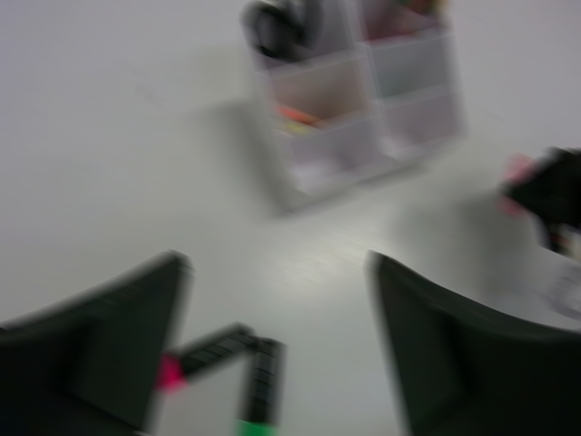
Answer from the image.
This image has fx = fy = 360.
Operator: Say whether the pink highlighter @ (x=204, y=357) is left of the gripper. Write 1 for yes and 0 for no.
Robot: 1
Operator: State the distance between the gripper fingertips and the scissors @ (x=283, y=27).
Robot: approx. 244 mm
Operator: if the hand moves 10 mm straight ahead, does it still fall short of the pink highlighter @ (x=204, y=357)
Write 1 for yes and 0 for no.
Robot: 1
